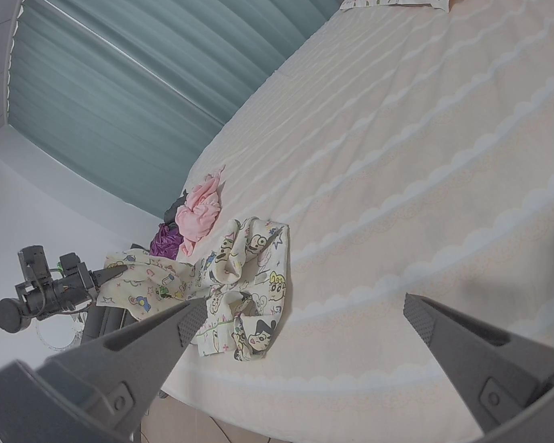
Question: By how much does the camera's distance to the surface at <216, 234> exceed its distance to the surface at <487, 182>?
1. 410 millimeters 2. 245 millimeters 3. 146 millimeters 4. 87 millimeters
Answer: 1

Question: Am I right that the surface at <151, 269> is closer to the camera than the surface at <205, 31>, or not?
1. No 2. Yes
Answer: 2

Question: What distance separates the surface at <326, 260> from the camera?
1. 352 millimeters 2. 233 millimeters
Answer: 2

Question: What's the distance to the surface at <124, 111> from the camera position?
1. 876 millimeters 2. 2459 millimeters 3. 523 millimeters 4. 1468 millimeters
Answer: 4

Question: How far is the surface at <216, 234> from the surface at <487, 182>?
1. 249 millimeters 2. 530 millimeters
Answer: 2

Question: What's the camera depth reading for the surface at <255, 378>?
1. 67 millimeters 2. 36 millimeters 3. 233 millimeters 4. 125 millimeters
Answer: 3

Question: Measure the straight-line distance from the surface at <205, 31> to the surface at <124, 111>.
1. 1442 millimeters 2. 1000 millimeters
Answer: 2

Question: Based on this photo, what's the distance between the surface at <326, 260> and the surface at <151, 269>?
1. 637 millimeters 2. 186 millimeters 3. 344 millimeters 4. 101 millimeters
Answer: 3

